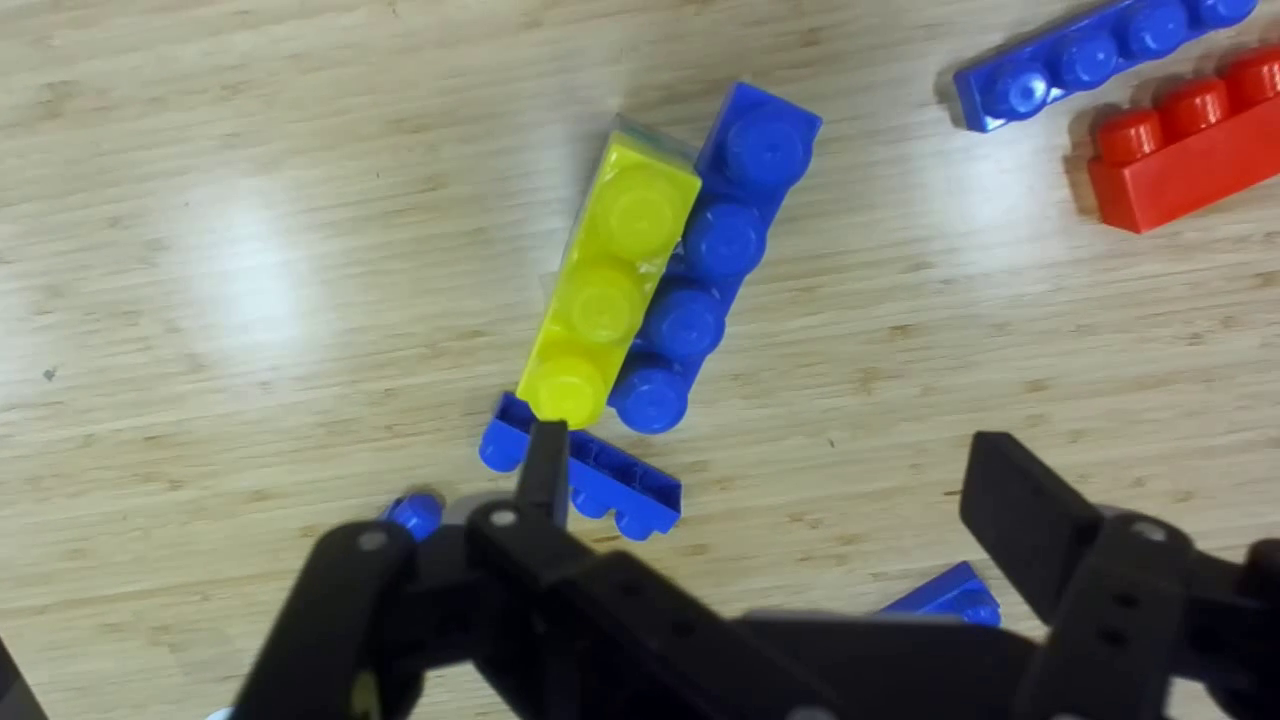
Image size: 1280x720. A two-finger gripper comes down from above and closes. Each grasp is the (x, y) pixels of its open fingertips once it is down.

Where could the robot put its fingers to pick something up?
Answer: [[598, 535], [649, 431]]

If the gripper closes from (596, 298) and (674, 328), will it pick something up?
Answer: No

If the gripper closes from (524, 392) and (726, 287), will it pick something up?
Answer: No

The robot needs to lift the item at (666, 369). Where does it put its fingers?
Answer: [[551, 206], [764, 296]]

